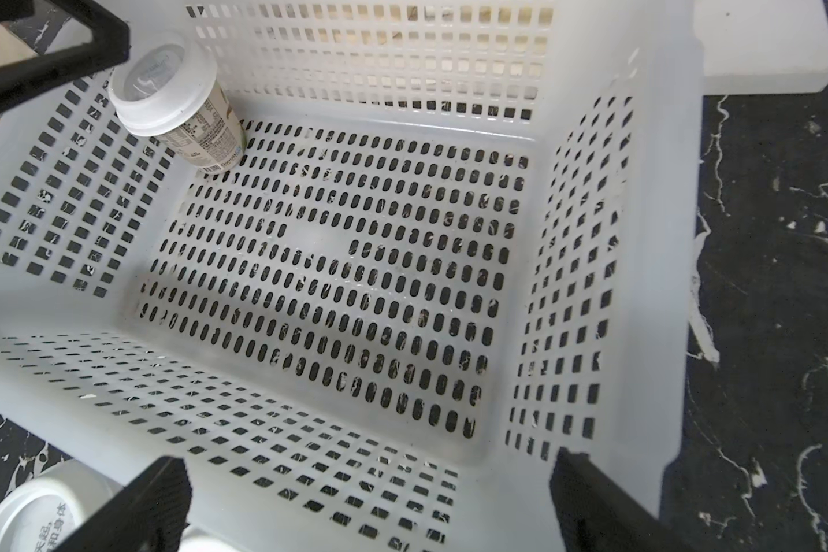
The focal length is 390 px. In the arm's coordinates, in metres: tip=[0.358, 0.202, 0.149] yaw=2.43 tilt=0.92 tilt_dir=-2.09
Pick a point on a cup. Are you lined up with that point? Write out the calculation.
Cup: at (166, 81)
Spot straight below the gripper: (422, 461)
Offset right in the picture ≈ -0.159 m
Offset up in the picture ≈ 0.213 m
Picture right, in the arm's axes = (cos(yaw), sin(yaw)) = (cos(2.43), sin(2.43)) = (-0.757, 0.653)
Picture up, in the arm's axes = (-sin(yaw), cos(yaw)) = (-0.653, -0.757)
Move = offset right × picture right + offset up × picture up = -0.159 × (-0.757, 0.653) + 0.213 × (-0.653, -0.757) = (-0.019, -0.265) m
Target = tip + move = (0.358, 0.202) + (-0.019, -0.265) = (0.339, -0.063) m
Length of the move = √((-0.019)² + (-0.265)²) = 0.266 m
Lined up (within 0.02 m)? 0.266 ≥ 0.02, so no
